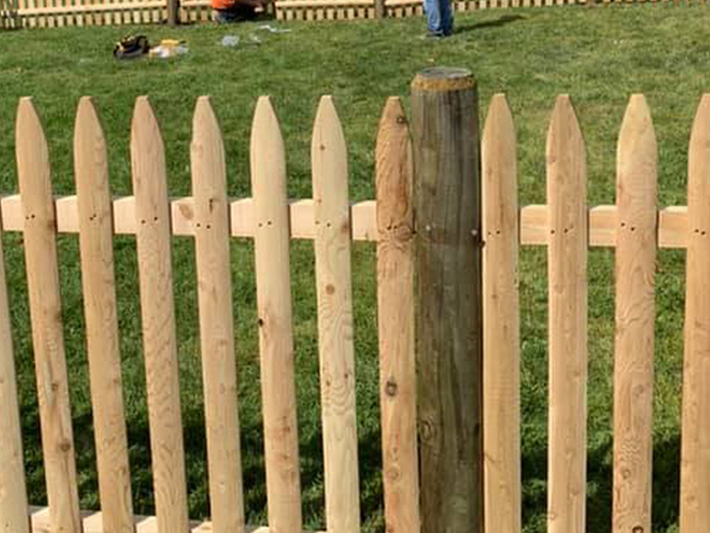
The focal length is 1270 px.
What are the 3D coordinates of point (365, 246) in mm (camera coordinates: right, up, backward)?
(60, 112, -7145)

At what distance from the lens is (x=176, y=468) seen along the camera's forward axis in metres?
3.41

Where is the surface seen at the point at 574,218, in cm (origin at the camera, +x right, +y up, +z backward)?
(52, 11, -302)

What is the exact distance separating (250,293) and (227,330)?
3089 mm

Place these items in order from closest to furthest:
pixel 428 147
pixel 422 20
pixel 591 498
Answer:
pixel 428 147
pixel 591 498
pixel 422 20

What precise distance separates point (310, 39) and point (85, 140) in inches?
458

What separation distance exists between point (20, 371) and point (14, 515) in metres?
2.03

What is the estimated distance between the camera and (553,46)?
42.8ft

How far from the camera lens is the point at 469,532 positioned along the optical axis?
3189 mm

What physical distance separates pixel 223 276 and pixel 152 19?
50.0 feet

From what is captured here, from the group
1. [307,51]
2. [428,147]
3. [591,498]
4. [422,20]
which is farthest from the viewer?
[422,20]

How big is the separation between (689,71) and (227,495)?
29.2 feet

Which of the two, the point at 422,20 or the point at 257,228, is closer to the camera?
the point at 257,228

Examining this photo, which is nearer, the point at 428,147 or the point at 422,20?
the point at 428,147

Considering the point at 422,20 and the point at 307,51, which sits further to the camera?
the point at 422,20

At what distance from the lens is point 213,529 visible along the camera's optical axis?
135 inches

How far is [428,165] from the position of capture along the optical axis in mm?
2942

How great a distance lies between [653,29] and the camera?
45.2 feet

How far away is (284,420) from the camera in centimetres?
329

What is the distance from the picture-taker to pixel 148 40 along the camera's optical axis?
14.6 m

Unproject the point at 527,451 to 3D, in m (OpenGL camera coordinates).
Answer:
(0.63, -0.67, -4.63)

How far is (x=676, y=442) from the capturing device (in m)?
4.65

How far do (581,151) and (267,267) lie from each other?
83 centimetres
